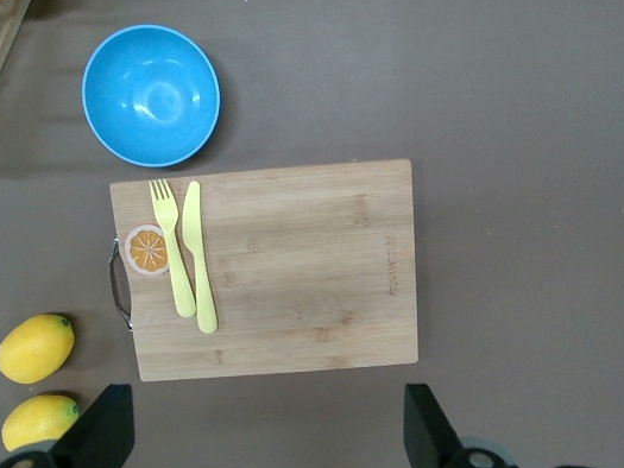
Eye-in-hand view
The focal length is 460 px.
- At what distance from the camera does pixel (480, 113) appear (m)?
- I'd estimate 0.500 m.
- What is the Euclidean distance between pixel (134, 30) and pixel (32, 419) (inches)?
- Close to 17.0 in.
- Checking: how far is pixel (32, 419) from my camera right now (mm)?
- Close to 503 mm.
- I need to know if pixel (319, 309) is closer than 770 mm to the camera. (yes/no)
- Yes.
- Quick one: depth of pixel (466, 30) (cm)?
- It's 48.1 cm away.
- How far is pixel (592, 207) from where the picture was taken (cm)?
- 52.4 cm.
